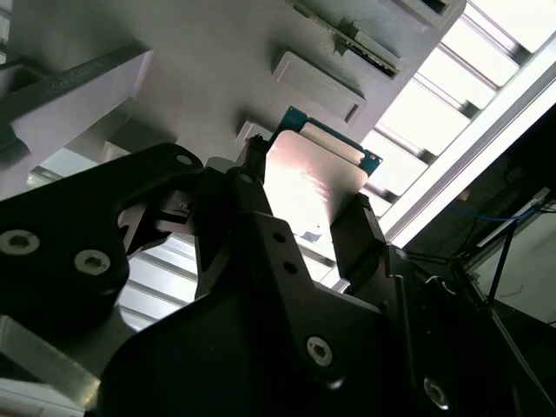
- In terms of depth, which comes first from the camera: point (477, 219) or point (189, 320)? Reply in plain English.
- Point (189, 320) is in front.
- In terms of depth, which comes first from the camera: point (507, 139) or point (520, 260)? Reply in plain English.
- Point (507, 139) is in front.
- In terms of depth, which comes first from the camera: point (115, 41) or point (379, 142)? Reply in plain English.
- Point (115, 41) is in front.
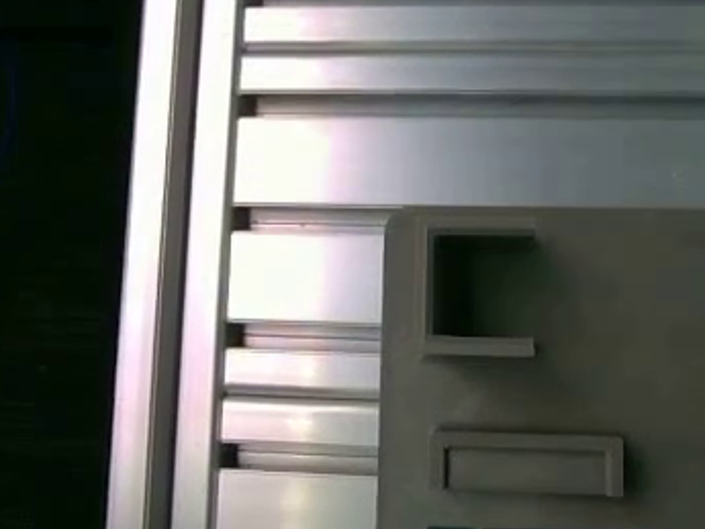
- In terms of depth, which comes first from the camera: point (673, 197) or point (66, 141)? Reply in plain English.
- Point (673, 197) is in front.
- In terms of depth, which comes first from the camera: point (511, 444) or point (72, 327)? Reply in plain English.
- Point (511, 444) is in front.
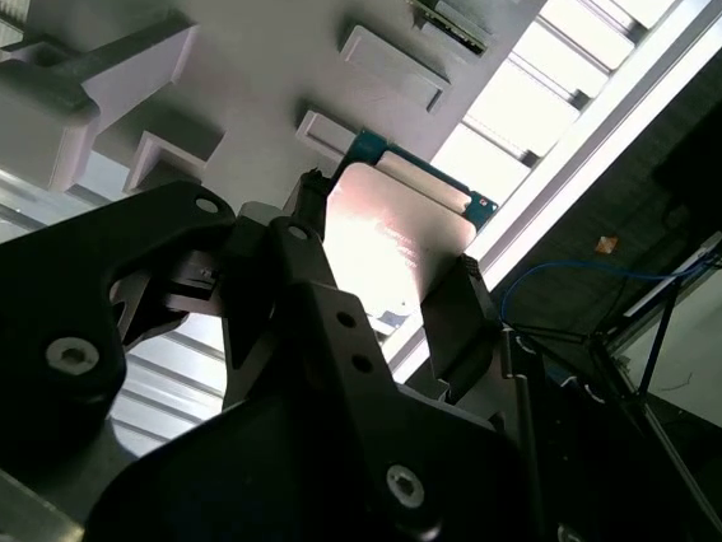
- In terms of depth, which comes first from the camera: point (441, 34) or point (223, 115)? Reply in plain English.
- Point (441, 34) is in front.
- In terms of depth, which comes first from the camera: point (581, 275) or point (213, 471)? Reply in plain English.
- Point (213, 471) is in front.
